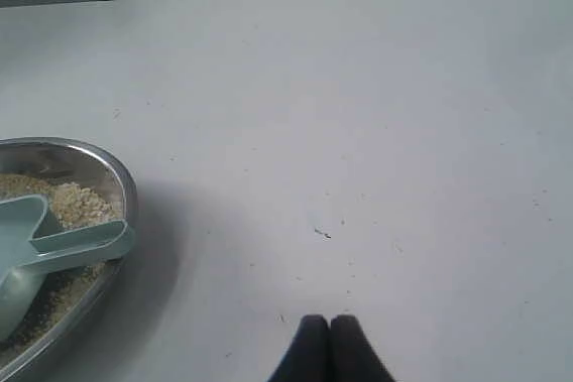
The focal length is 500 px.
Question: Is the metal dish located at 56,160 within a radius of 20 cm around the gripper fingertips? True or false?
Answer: false

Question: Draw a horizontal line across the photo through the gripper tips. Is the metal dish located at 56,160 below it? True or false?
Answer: false

